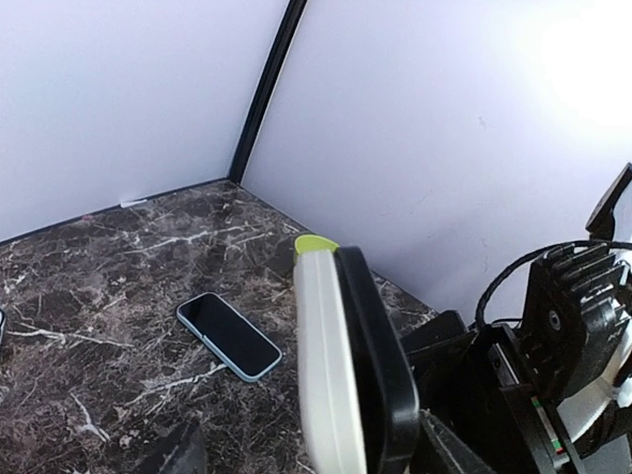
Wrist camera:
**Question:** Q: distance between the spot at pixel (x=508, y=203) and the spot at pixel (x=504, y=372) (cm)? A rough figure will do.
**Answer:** 65cm.

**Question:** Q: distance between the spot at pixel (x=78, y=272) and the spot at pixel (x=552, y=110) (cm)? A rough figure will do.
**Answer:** 89cm.

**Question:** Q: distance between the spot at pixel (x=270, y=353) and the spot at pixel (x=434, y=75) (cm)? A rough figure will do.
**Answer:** 63cm.

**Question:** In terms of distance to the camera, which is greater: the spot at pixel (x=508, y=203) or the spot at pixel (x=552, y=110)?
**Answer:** The spot at pixel (x=508, y=203).

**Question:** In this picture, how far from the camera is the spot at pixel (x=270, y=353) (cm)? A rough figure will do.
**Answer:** 48cm.

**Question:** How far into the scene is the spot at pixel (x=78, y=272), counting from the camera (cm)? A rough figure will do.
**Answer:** 46cm.

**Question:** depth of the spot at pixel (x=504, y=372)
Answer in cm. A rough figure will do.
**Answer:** 15cm.

